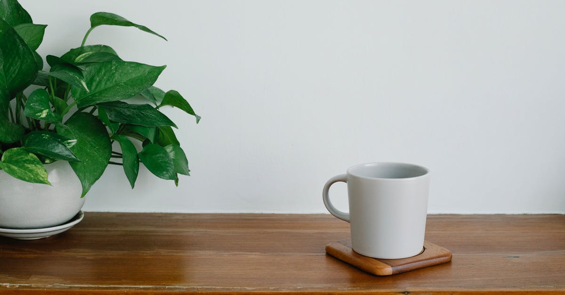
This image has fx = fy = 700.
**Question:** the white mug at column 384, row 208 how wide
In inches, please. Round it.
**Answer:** about 4in

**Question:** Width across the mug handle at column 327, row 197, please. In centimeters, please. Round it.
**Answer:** about 3cm

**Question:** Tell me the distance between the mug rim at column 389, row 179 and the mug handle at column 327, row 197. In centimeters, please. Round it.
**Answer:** about 10cm

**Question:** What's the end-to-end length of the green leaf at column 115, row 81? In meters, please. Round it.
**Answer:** about 0.10m

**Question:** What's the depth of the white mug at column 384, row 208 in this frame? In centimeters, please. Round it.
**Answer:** about 68cm

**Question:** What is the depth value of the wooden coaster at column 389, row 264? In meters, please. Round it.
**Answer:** about 0.68m

